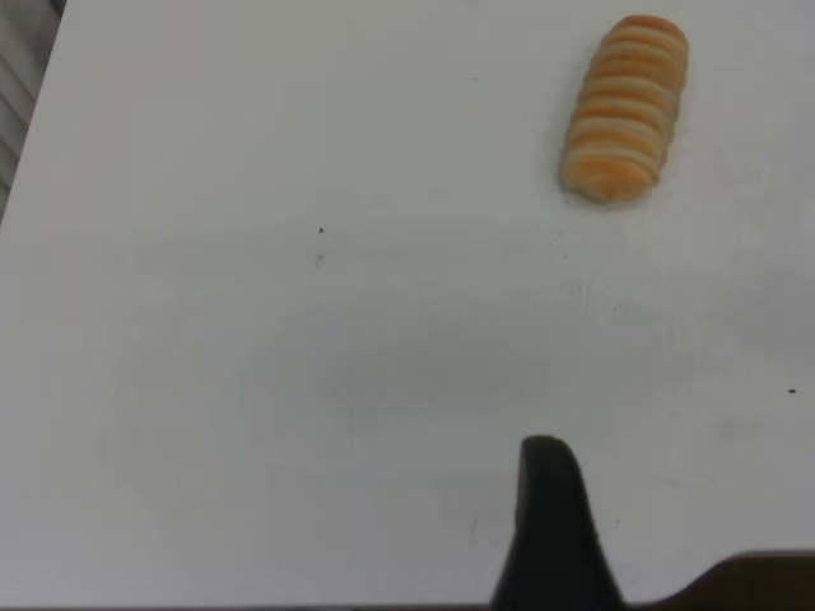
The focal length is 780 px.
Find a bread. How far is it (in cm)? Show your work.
Position in the image: (620, 130)
Opposite edges: (578, 97), (674, 121)
Apparent span = sqrt((674 - 578)^2 + (121 - 97)^2) = 99 px
True span: about 6.4 cm
Depth = focal length * true span / apparent span = 780 * 6.4 / 99 = 50.4 cm
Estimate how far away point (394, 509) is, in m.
0.428
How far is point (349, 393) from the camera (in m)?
0.461
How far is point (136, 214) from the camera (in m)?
0.529
